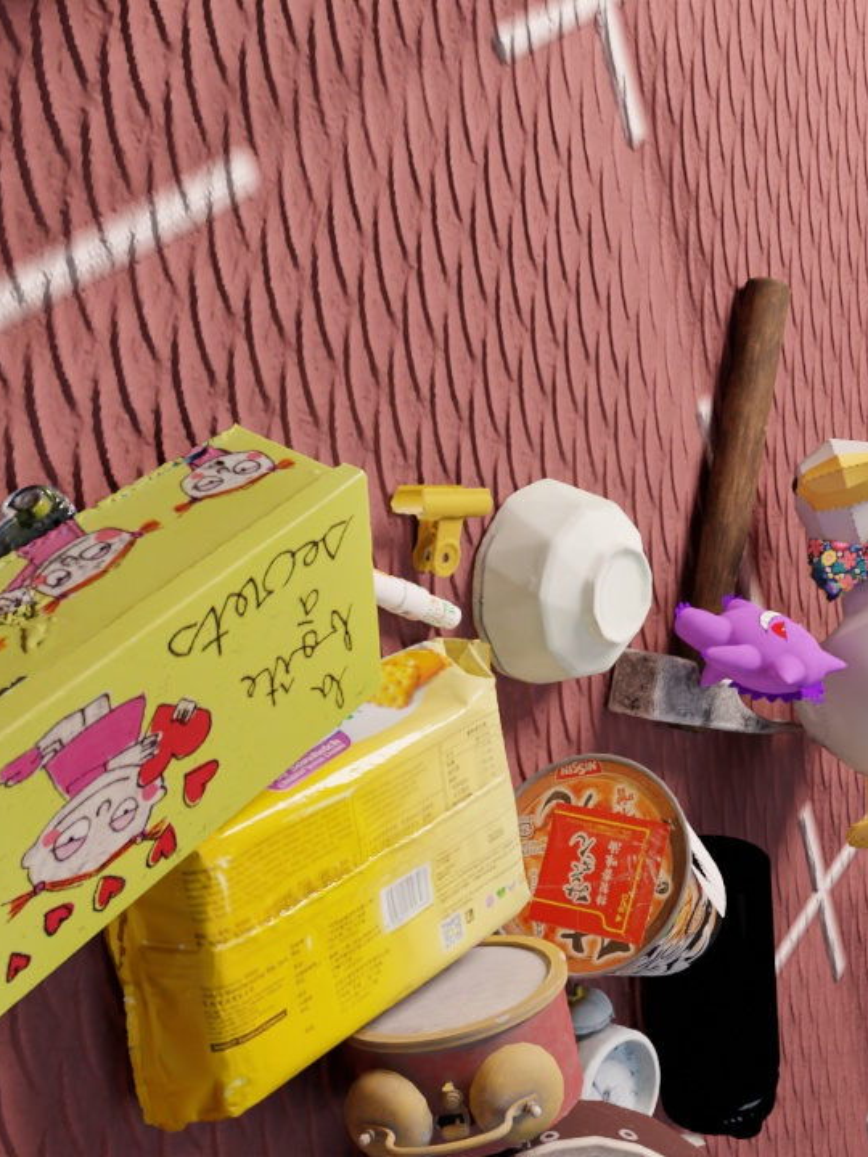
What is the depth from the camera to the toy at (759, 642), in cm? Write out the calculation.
Edge pixels: (674, 624), (846, 666)
Real span across the line of sight ≈ 10.7 cm
Span in pixels = √((846 - 674)² + (666 - 624)²) = 177 px
Focal length ≈ 1470 px
Depth = focal length × real span / span in pixels = 1470 × 10.7 / 177 = 88.9 cm
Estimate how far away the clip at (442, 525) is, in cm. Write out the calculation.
Edge pixels: (389, 504), (494, 504)
Real span across the line of sight ≈ 5.4 cm
Span in pixels = 494 - 389 = 105 px
Depth = focal length × real span / span in pixels = 1470 × 5.4 / 105 = 75.6 cm
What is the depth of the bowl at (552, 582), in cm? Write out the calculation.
Edge pixels: (553, 479), (553, 683)
Real span across the line of sight ≈ 11.4 cm
Span in pixels = 683 - 479 = 204 px
Depth = focal length × real span / span in pixels = 1470 × 11.4 / 204 = 82.1 cm
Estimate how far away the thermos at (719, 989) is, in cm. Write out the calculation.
Edge pixels: (702, 835), (717, 1135)
Real span across the line of sight ≈ 19.8 cm
Span in pixels = √((717 - 702)² + (1135 - 835)²) = 300 px
Depth = focal length × real span / span in pixels = 1470 × 19.8 / 300 = 97.0 cm
